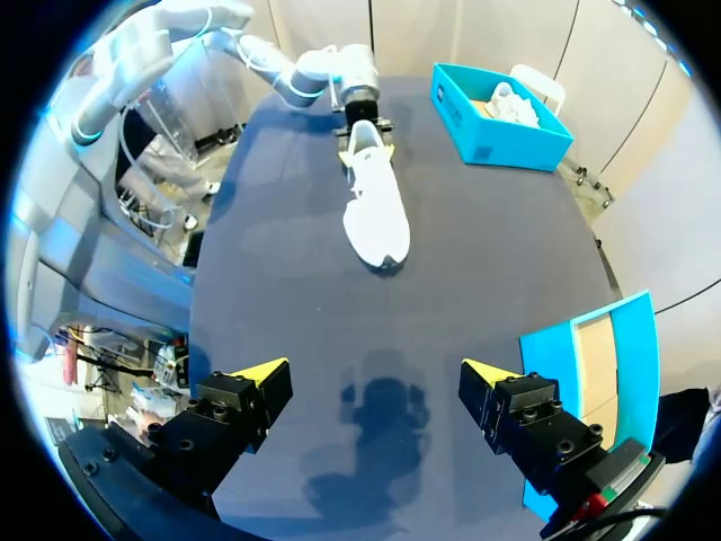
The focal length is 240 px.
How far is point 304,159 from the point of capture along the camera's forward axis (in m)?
0.521

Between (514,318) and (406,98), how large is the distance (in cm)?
72.8

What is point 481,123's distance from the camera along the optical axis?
1.244 feet

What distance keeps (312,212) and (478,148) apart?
1.299 feet

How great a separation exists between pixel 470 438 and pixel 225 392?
0.390 m

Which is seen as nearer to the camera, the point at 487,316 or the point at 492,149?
the point at 487,316

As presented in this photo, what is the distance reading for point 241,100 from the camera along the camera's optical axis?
1.471 meters

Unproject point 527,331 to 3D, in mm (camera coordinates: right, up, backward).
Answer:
(275, -100, -360)

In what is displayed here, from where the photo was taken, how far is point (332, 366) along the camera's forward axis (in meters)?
0.356

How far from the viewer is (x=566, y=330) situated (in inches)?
9.14

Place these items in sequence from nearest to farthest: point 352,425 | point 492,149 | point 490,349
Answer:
point 352,425
point 490,349
point 492,149

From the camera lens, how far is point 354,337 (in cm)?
37.2

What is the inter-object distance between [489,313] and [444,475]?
295 millimetres

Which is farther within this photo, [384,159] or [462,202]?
[462,202]

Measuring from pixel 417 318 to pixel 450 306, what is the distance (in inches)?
2.37

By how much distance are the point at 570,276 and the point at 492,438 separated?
0.501 m

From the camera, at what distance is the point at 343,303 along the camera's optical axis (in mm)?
392

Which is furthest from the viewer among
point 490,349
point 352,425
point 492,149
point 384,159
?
point 492,149

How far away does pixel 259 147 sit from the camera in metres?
0.559

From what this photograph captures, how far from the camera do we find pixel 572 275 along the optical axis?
392 mm

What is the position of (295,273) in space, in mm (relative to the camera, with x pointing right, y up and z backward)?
(-147, 7, -414)

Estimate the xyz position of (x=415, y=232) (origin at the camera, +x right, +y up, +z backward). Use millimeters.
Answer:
(72, 83, -435)

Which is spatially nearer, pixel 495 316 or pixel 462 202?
pixel 495 316
